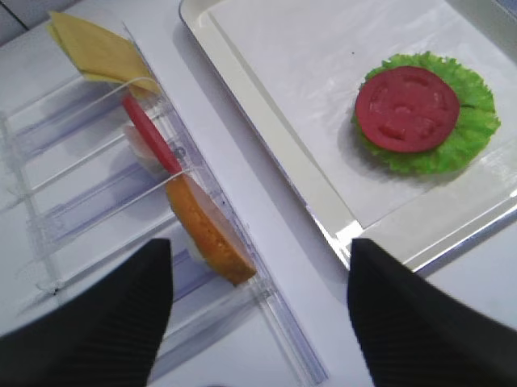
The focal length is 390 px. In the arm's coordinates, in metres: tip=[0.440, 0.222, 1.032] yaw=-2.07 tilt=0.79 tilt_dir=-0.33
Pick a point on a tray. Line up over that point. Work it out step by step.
Tray: at (293, 72)
Where the gripper would land: (305, 314)
Error right in the image ≈ 0.003 m
Error up in the image ≈ 0.233 m
Image right, in the arm's axes = (cos(yaw), sin(yaw)) = (cos(-2.07), sin(-2.07)) = (-0.479, -0.878)
Image up, in the arm's axes = (-sin(yaw), cos(yaw)) = (0.878, -0.479)
Move = error right × image right + error up × image up = 0.003 × (-0.479, -0.878) + 0.233 × (0.878, -0.479) = (0.203, -0.114) m
Goal = tip + move = (0.440, 0.222) + (0.203, -0.114) = (0.643, 0.108) m
Length of the move = √(0.203² + (-0.114)²) = 0.233 m
Lined up to begin with (within 0.02 m)? 0.233 ≥ 0.02, so no
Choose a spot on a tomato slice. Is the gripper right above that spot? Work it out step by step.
Tomato slice: at (406, 108)
Where the gripper would land: (305, 314)
Error right in the image ≈ 0.098 m
Error up in the image ≈ 0.161 m
Image right, in the arm's axes = (cos(yaw), sin(yaw)) = (cos(-2.07), sin(-2.07)) = (-0.479, -0.878)
Image up, in the arm's axes = (-sin(yaw), cos(yaw)) = (0.878, -0.479)
Move = error right × image right + error up × image up = 0.098 × (-0.479, -0.878) + 0.161 × (0.878, -0.479) = (0.094, -0.163) m
Goal = tip + move = (0.440, 0.222) + (0.094, -0.163) = (0.534, 0.059) m
Length of the move = √(0.094² + (-0.163)²) = 0.188 m
Lined up (within 0.02 m)? 0.188 ≥ 0.02, so no
